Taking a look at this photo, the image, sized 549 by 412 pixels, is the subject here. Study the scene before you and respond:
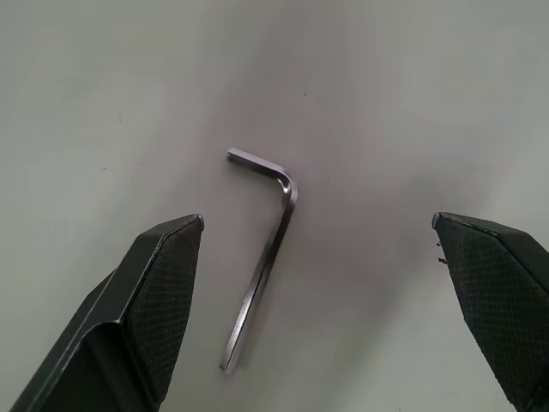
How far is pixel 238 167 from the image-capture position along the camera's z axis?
0.12m

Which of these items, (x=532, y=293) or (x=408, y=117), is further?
(x=408, y=117)

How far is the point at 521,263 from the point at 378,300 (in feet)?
0.16

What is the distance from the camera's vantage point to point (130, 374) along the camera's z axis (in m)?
0.06

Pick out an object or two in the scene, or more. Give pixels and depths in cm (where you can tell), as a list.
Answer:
- beige table (102, 87)
- loose hex key (272, 250): 11.3 cm

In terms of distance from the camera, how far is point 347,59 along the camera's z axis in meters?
0.12

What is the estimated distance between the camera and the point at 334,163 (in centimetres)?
11.6

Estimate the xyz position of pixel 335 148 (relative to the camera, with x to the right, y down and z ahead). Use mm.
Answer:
(22, -19, 116)

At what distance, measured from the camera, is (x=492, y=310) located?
0.07m

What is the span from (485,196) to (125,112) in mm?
128

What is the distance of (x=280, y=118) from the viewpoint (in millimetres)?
120

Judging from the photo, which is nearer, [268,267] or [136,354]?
[136,354]

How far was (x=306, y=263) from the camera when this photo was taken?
0.11m

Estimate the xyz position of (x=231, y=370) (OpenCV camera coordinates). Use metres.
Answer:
(-0.013, 0.053, 0.109)

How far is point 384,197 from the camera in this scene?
0.368 ft

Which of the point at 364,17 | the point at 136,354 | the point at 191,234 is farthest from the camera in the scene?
the point at 364,17

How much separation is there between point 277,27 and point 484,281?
106mm

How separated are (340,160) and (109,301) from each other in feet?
0.27
